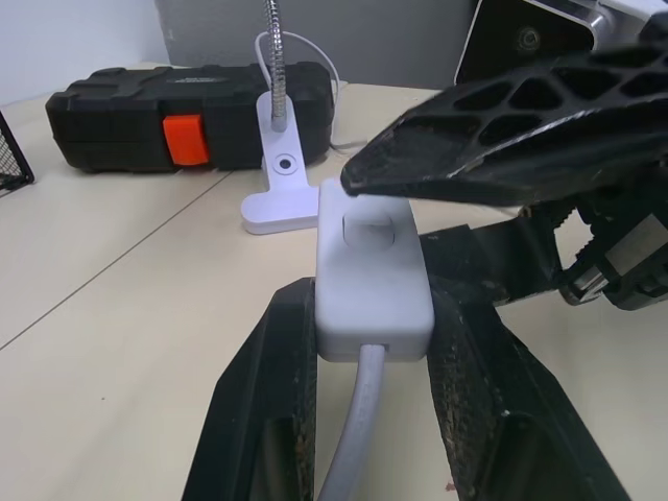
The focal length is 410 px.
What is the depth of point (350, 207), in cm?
10.0
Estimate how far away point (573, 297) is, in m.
0.13
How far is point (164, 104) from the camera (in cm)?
33.4
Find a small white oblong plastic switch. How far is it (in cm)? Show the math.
Position in the image: (367, 267)
Edges: (317, 339), (430, 339)
Apparent span = 430 - 317 = 113 px
Real span ≈ 2.2 cm
Depth = focal length · real span / apparent span = 410 · 2.2 / 113 = 8.0 cm
